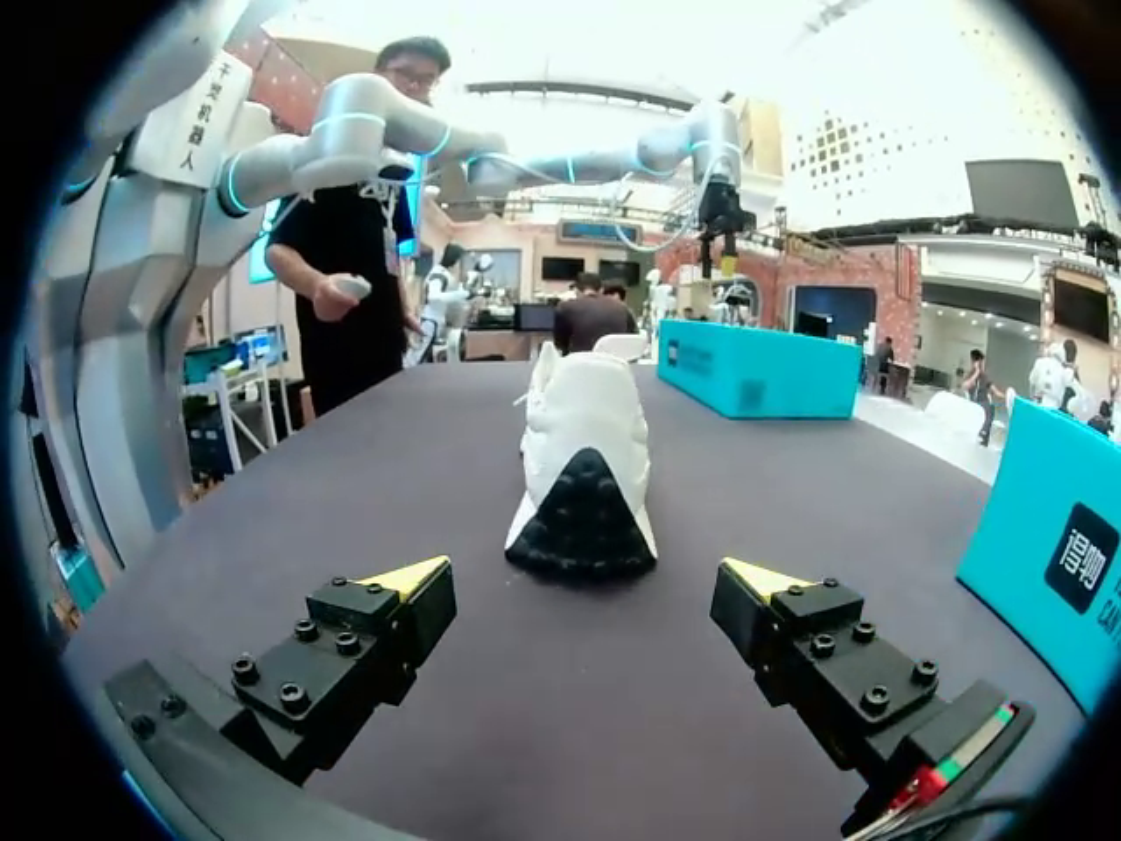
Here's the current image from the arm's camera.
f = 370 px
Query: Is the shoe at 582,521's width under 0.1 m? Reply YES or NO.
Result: YES
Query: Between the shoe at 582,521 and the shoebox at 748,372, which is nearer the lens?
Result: Pretty sure it's the shoe.
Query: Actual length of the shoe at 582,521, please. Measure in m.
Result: Maybe 0.121 m.
